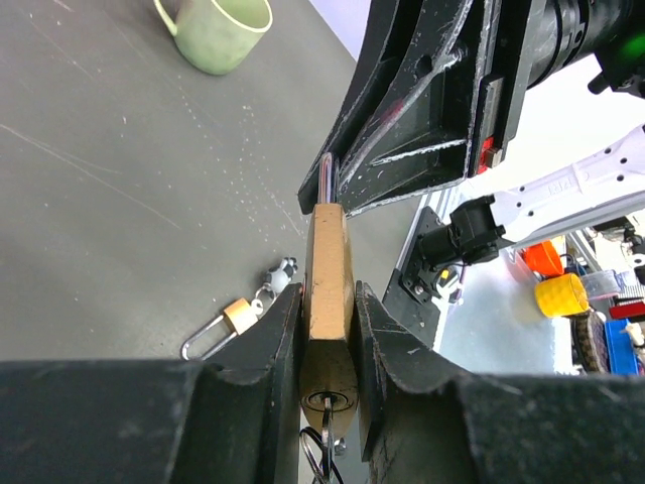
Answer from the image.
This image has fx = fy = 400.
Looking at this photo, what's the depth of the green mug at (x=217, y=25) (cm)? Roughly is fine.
42 cm.
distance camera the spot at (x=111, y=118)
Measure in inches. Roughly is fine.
15 in.
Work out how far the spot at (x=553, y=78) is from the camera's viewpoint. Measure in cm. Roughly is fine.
69 cm.
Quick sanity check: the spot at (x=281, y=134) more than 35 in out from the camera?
Nope.
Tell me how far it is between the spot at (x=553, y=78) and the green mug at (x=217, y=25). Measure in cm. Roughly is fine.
59 cm.
